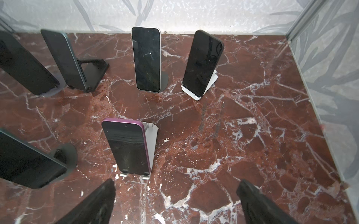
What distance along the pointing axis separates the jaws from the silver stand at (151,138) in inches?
8.0
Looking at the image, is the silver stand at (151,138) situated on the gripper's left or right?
left
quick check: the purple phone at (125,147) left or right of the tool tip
left
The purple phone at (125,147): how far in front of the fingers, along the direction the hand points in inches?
4.8
